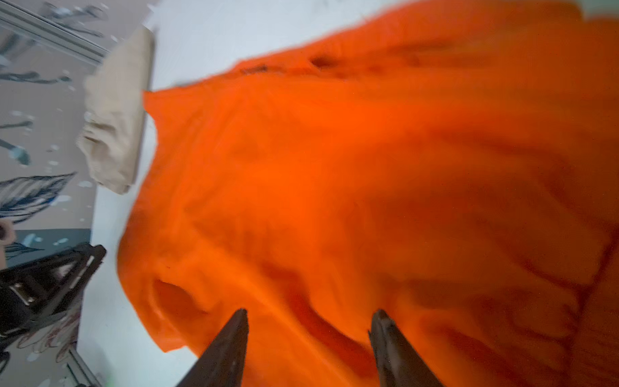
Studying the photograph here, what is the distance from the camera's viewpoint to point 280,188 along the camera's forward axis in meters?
0.185

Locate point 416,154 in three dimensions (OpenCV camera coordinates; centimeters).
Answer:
(6.1, -2.1, 13.0)

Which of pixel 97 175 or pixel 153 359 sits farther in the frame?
pixel 97 175

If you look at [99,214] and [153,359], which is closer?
[153,359]

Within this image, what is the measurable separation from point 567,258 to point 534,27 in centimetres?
9.9

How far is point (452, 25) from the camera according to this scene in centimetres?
12.8

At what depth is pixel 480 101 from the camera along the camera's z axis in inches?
4.33

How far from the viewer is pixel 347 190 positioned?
15.1cm

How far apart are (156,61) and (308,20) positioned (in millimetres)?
381

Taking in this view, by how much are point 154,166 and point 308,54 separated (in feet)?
0.966

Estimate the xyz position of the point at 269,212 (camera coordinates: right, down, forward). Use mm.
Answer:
(-34, 15, 191)

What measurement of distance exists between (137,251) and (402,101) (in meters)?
0.401

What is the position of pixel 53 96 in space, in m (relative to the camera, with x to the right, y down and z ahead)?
(-0.663, -0.235, 0.586)

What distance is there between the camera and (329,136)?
16.2 cm

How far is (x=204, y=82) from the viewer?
0.293 meters

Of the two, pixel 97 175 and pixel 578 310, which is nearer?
pixel 578 310

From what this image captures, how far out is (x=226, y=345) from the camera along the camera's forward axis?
73 mm

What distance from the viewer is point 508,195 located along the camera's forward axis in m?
0.108

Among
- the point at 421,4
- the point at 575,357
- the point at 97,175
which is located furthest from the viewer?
the point at 97,175

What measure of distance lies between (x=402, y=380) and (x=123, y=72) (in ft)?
1.958

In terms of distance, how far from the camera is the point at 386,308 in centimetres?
13.2

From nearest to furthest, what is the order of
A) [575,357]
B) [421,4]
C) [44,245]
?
[575,357] → [421,4] → [44,245]

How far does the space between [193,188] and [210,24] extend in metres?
0.228
